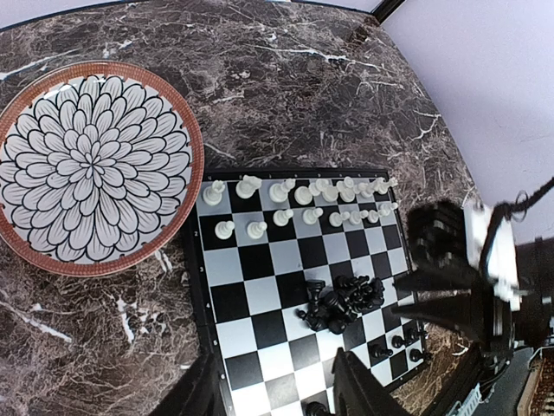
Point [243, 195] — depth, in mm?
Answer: Point [243, 195] sits about 281 millimetres away.
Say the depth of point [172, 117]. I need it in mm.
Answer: 268 millimetres or so.
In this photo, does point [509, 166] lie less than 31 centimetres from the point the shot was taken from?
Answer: no
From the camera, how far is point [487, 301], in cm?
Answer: Roughly 15.5 centimetres from the viewpoint.
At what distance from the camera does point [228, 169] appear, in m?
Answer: 0.287 metres, roughly.
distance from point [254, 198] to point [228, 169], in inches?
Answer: About 1.5 inches.
